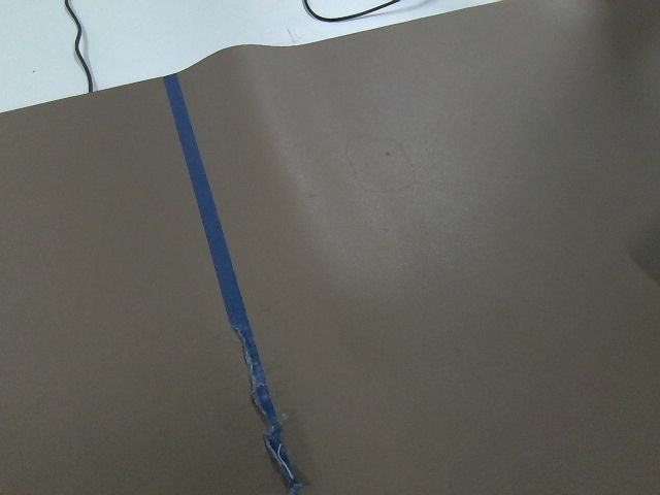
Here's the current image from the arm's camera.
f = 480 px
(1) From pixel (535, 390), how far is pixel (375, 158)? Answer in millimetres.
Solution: 167 millimeters.
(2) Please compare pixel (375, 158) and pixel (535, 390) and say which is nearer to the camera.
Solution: Pixel (535, 390).
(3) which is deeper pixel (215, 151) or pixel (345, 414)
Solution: Pixel (215, 151).
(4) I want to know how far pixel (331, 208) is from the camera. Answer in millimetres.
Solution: 296 millimeters.
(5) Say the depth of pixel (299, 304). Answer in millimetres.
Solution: 267 millimeters.
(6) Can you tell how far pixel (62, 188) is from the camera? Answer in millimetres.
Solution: 300 millimeters.
